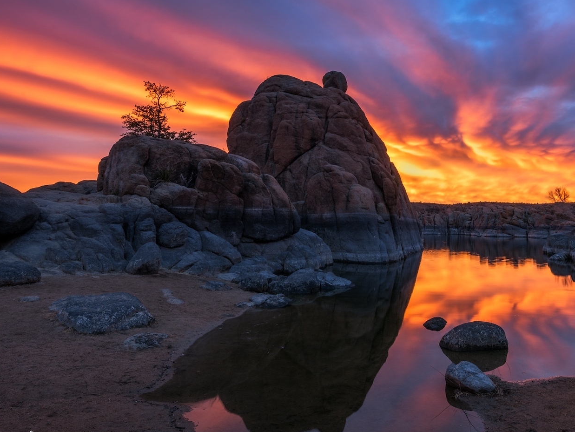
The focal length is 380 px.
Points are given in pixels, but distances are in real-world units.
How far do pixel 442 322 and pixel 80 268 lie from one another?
15.9 m

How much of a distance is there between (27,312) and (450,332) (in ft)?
42.2

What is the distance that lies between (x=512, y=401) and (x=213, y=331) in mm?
8854

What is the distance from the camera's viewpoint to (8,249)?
18.2 meters

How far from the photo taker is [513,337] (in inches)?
502

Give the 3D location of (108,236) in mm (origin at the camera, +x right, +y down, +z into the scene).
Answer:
(-9083, 1026, 20907)

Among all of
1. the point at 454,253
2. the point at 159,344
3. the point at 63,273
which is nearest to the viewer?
the point at 159,344

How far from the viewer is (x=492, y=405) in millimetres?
7578

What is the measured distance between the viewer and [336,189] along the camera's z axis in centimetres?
3735

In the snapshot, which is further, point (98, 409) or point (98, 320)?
point (98, 320)

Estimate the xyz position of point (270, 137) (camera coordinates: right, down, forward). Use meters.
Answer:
(-1.79, -9.27, 45.18)

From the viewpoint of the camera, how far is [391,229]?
40.1m

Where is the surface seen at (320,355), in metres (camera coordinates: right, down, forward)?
(1.02, 4.07, 11.30)

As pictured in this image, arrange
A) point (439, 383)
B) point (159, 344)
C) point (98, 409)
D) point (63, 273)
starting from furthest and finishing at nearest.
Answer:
point (63, 273), point (159, 344), point (439, 383), point (98, 409)

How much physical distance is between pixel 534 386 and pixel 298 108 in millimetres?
39963

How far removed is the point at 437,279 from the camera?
28.0m

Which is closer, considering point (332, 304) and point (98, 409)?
point (98, 409)

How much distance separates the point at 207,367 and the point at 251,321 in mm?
4717

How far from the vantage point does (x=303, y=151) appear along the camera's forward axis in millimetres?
43440

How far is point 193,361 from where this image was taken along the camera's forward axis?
10.2 meters

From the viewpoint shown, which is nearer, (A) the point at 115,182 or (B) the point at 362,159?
(A) the point at 115,182

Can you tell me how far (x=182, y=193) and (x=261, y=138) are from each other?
21479 mm

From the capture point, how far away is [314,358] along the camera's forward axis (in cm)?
1098
